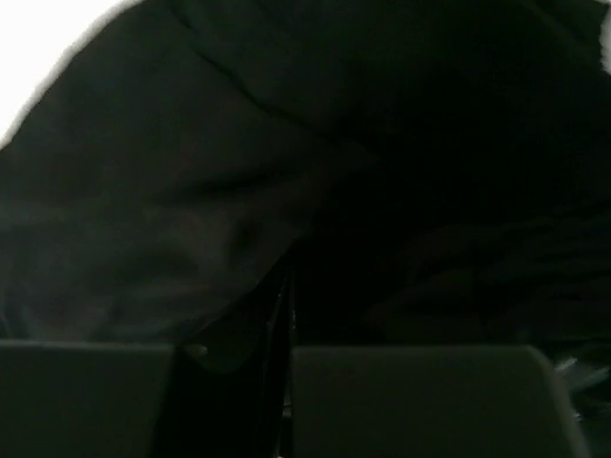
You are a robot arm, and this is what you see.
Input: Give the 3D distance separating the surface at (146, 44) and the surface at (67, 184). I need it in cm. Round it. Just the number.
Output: 5
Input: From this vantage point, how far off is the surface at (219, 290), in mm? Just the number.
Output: 154
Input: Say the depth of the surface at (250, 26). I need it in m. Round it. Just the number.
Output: 0.12
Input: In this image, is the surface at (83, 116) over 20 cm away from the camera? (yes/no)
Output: No.
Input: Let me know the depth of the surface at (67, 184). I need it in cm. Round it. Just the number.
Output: 14
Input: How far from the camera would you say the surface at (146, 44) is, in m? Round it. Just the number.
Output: 0.13
